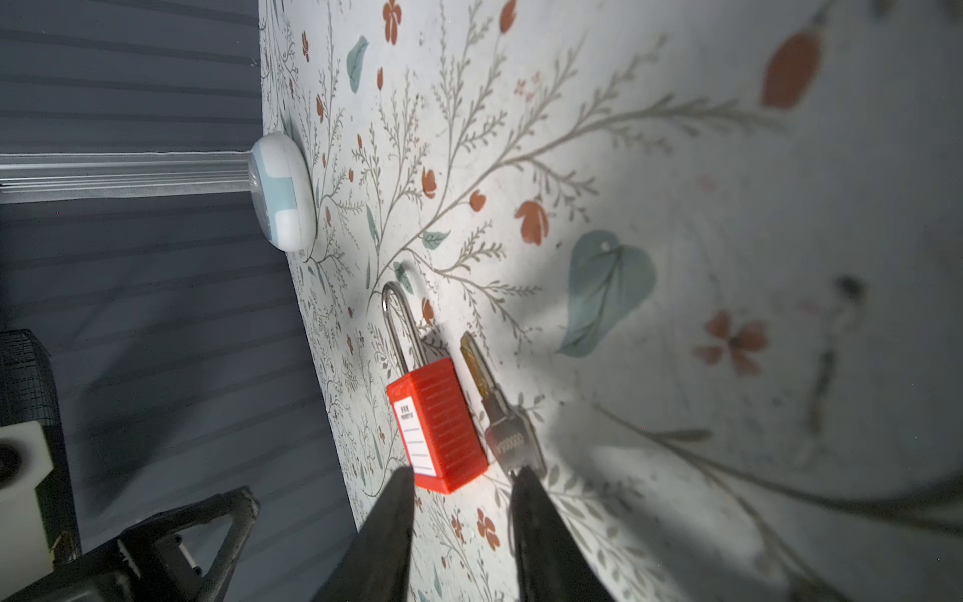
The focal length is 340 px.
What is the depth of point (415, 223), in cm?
14.7
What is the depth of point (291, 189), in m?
0.284
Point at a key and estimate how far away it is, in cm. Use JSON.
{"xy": [509, 435], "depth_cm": 11.8}
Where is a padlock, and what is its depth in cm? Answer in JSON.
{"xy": [426, 396], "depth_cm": 13.3}
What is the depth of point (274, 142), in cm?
28.7
